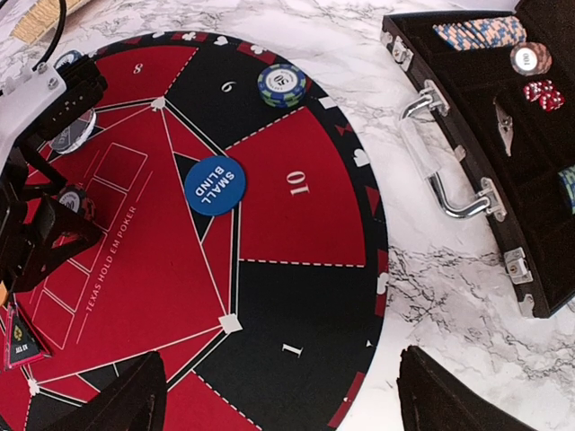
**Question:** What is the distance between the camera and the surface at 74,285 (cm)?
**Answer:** About 21 centimetres

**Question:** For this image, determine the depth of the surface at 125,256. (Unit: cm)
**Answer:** About 22 centimetres

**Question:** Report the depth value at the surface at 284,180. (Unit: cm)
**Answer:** About 23 centimetres

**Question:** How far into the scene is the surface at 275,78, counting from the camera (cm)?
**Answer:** About 25 centimetres

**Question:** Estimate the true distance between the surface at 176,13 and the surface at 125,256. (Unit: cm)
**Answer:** About 29 centimetres

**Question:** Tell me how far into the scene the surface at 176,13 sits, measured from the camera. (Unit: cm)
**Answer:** About 31 centimetres

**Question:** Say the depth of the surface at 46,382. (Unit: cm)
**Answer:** About 19 centimetres

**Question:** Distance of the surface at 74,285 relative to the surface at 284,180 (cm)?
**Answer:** About 19 centimetres

